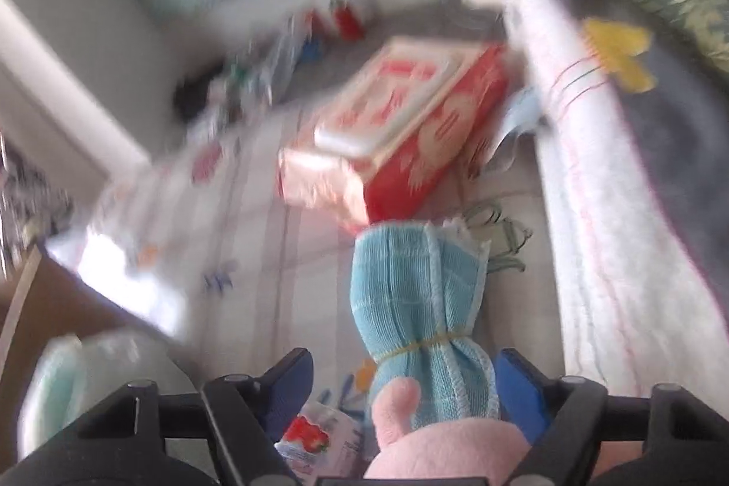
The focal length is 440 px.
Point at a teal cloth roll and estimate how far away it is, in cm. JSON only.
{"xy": [417, 284], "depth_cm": 25.6}
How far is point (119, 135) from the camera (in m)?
1.46
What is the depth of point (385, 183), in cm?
27.9
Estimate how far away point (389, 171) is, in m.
0.28
